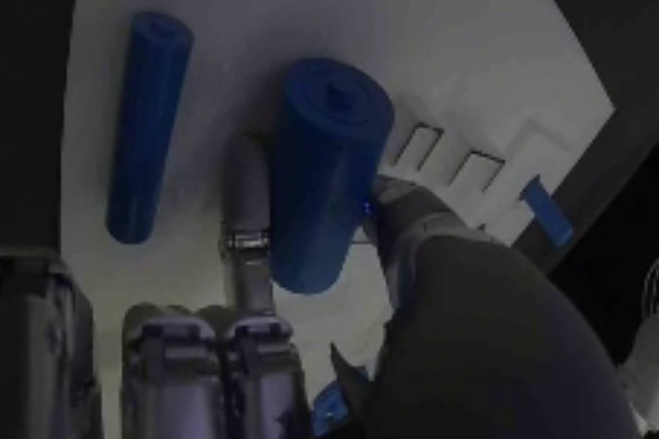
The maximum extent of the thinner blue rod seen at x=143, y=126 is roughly 2in.
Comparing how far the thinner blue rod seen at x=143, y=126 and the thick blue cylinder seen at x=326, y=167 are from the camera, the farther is the thick blue cylinder.
